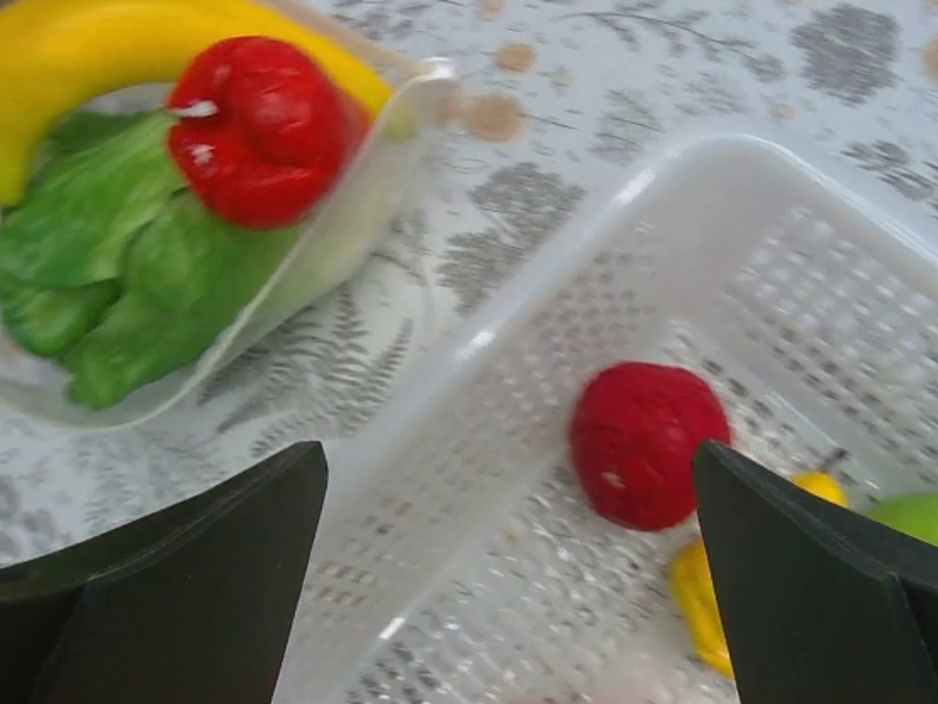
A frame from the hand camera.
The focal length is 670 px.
Operator: Is the yellow banana at (80, 39) left of the claw?
Robot: yes
Operator: Moving forward 0.1 metres, would the gripper's fingertips go farther than the yellow banana at (80, 39)?
Robot: no
